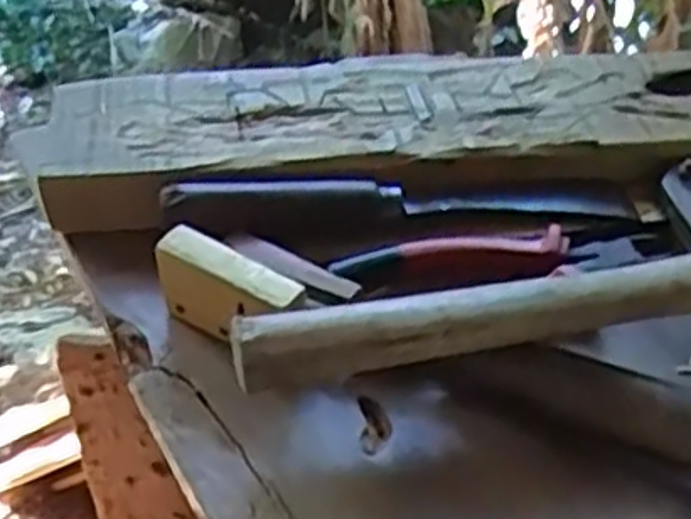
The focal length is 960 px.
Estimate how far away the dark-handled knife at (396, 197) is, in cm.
53.2
